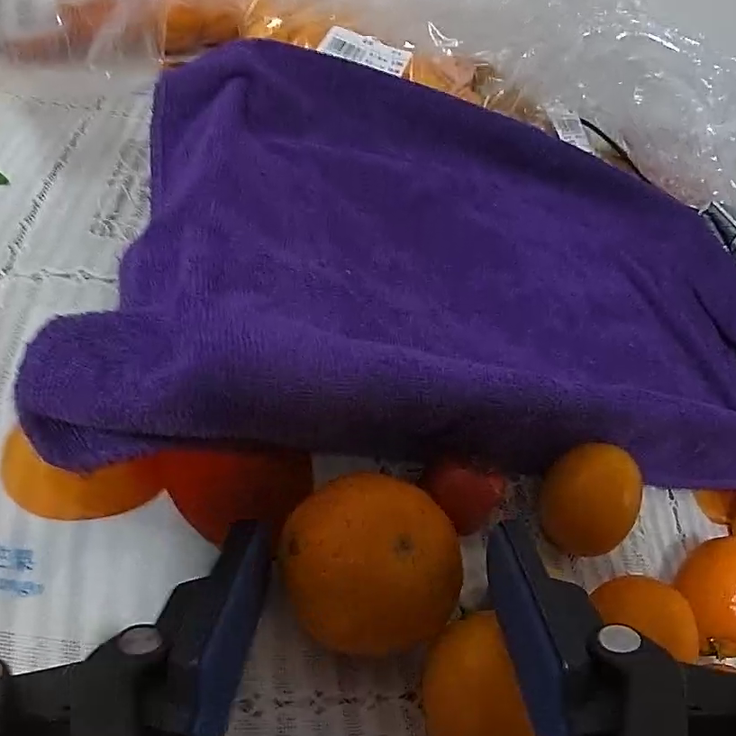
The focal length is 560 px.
Query: Which is the more distant of the small red fruit at column 467, row 494 and the purple towel at column 433, row 273?
Result: purple towel
Query: What's the distance between the small red fruit at column 467, row 494 and the purple towel at column 433, row 273, in millimeters? Just the number.
Result: 107
Query: Jaw opening for the large orange at column 371, row 562, in millimeters? Just the number.
Result: 38
